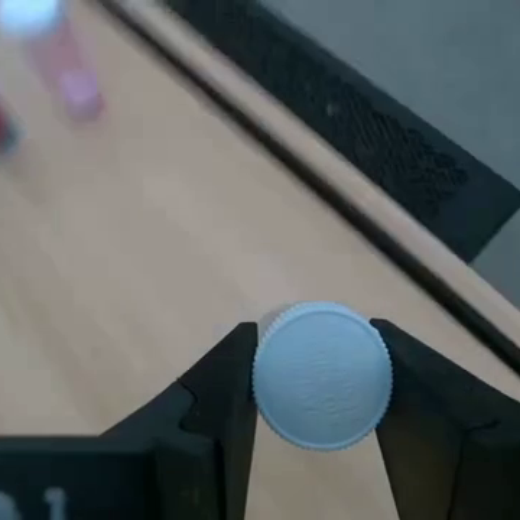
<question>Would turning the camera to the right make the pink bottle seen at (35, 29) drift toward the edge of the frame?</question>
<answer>Yes</answer>
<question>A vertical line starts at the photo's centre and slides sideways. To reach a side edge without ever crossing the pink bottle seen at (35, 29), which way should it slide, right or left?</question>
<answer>Right</answer>
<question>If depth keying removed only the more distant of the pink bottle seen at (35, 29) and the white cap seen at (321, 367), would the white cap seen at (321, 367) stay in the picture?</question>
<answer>Yes</answer>
